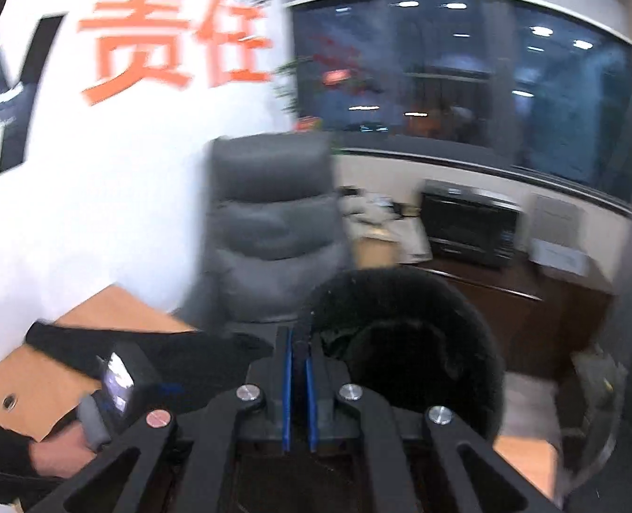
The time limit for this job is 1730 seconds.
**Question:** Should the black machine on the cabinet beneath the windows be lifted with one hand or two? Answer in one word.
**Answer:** Two

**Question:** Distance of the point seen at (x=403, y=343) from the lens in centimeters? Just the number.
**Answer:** 15

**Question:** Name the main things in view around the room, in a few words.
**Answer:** Office chair, desk, printer-like machine, cabinet, windows, black fabric

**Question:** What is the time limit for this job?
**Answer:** The time limit for this job is 1730 seconds.

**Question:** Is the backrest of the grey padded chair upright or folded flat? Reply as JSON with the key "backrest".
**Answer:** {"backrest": "upright"}

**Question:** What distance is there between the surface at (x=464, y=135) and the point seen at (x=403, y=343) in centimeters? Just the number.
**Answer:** 162

